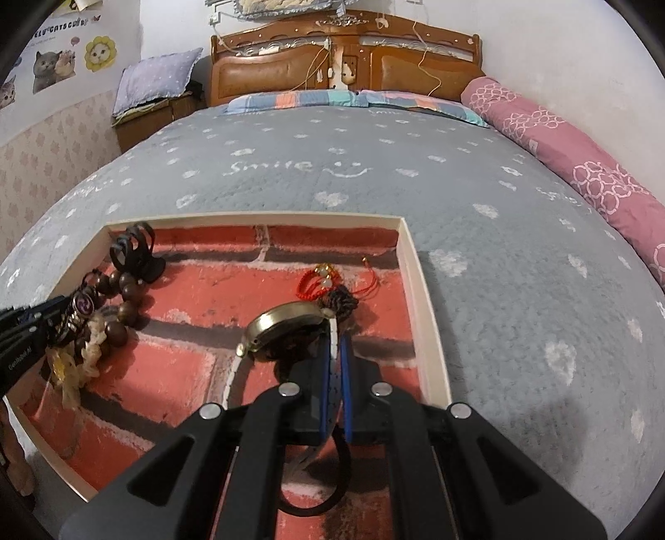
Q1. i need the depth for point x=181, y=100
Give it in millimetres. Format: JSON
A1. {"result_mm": 1122}

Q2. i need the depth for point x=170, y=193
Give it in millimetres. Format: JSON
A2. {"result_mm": 338}

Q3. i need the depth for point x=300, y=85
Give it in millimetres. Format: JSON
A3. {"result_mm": 1202}

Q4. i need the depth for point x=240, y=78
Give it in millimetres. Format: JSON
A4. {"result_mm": 1183}

